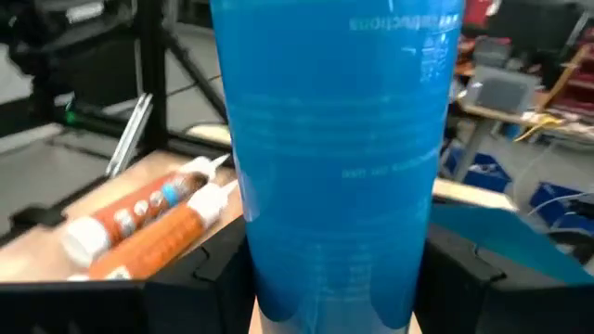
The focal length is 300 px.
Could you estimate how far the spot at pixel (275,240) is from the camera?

Estimated at 2.6 in.

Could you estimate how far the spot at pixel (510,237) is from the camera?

Estimated at 18.5 in.

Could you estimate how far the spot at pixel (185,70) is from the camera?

Estimated at 19.5 in.

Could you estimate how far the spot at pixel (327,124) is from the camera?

Estimated at 2.1 in.

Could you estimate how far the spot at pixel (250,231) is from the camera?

Estimated at 2.9 in.

